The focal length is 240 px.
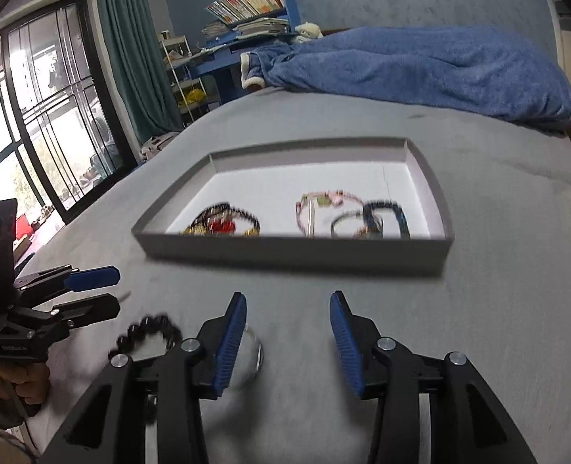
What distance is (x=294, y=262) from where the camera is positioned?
7.29 inches

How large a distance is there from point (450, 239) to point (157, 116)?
2.20 metres

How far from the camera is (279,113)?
0.64 m

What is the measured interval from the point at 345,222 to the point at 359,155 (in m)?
0.13

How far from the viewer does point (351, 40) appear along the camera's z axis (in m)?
0.86

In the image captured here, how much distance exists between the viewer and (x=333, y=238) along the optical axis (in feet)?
0.52

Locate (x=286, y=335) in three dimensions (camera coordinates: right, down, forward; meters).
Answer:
(0.000, 0.068, 0.149)

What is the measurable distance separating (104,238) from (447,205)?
43.1 cm

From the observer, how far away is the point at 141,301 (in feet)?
0.63

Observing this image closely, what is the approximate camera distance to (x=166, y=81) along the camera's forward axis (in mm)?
1647

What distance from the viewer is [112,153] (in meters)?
1.70

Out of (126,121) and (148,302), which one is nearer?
(148,302)

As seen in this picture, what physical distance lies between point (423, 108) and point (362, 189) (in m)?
0.54

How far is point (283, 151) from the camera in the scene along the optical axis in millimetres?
327

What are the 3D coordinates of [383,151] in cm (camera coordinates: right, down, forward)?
(12.8, -10.7, 28.9)

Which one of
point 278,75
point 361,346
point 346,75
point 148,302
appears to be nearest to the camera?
point 361,346

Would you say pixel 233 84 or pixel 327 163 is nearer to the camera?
pixel 327 163
